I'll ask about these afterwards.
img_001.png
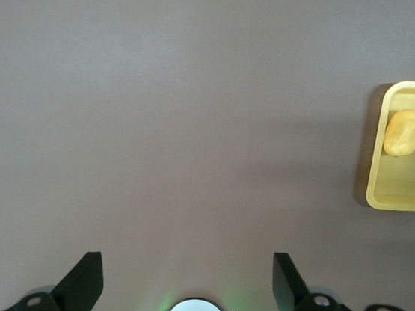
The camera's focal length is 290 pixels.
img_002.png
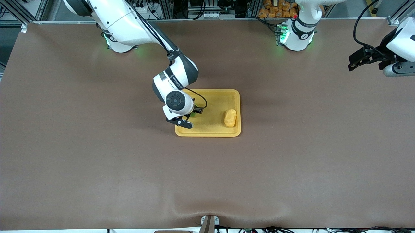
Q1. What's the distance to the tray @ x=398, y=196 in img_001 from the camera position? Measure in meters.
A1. 0.601

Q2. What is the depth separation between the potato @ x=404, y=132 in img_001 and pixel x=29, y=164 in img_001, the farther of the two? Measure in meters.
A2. 0.097

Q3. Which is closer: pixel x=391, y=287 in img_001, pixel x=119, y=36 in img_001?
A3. pixel x=119, y=36 in img_001

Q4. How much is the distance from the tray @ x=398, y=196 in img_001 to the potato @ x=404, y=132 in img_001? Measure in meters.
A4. 0.152

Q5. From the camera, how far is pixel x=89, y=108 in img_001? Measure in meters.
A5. 0.589

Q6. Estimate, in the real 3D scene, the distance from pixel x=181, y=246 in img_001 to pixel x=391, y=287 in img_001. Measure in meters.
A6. 0.484

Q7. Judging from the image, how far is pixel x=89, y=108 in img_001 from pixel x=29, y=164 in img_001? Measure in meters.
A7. 0.193

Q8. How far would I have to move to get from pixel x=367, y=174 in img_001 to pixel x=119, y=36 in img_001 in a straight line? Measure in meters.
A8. 0.563

